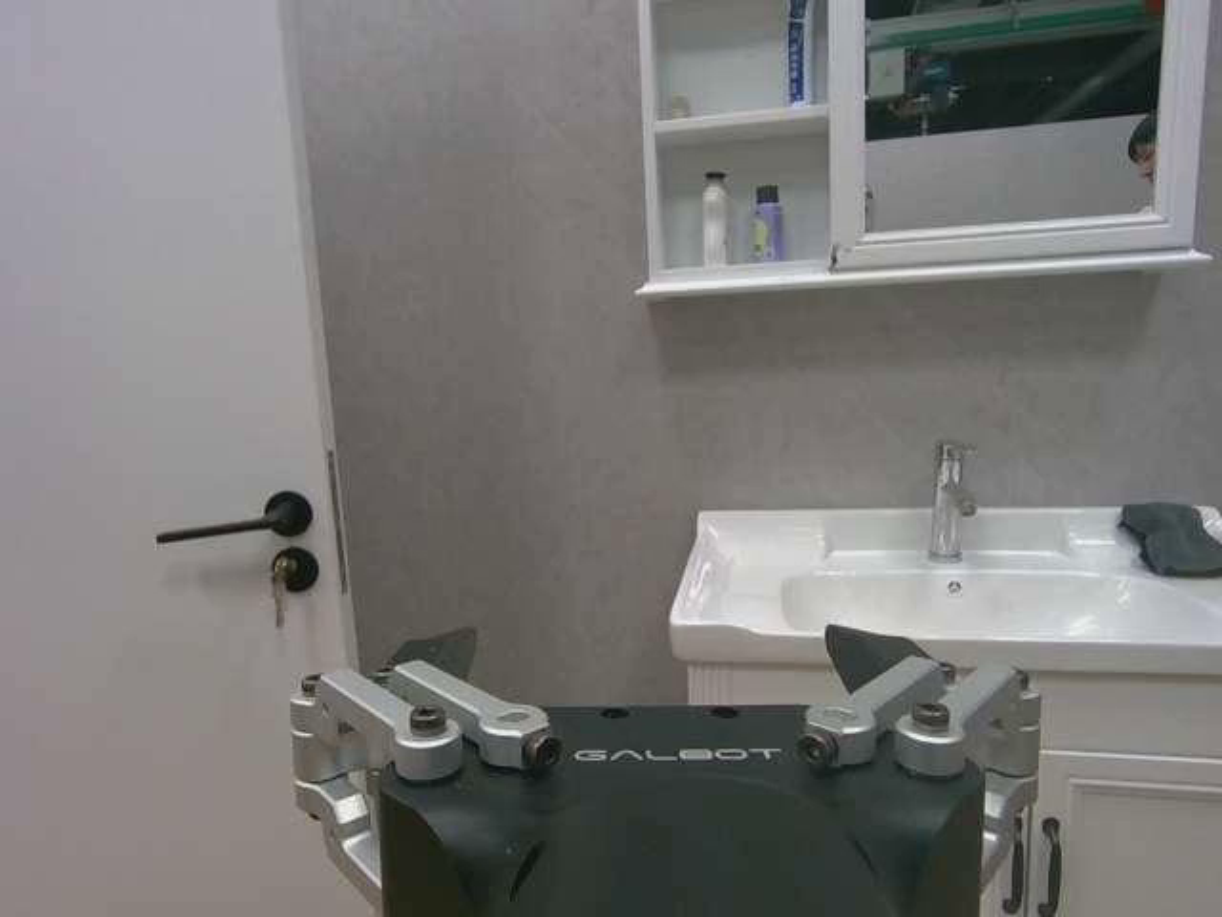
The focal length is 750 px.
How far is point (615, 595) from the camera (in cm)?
135.1
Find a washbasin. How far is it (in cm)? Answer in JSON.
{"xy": [1051, 591], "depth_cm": 108.7}
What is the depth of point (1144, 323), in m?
1.12
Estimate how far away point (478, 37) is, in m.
1.23
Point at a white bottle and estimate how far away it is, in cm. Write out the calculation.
Location: (715, 180)
Endpoints: (716, 172), (716, 266)
Size in the image = 266 - 172 = 94 px
Actual size ~ 14.2 cm
Depth = focal length * actual size / size in the image = 750 * 14.2 / 94 = 113.3 cm
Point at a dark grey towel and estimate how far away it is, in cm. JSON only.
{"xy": [1177, 545], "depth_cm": 104.1}
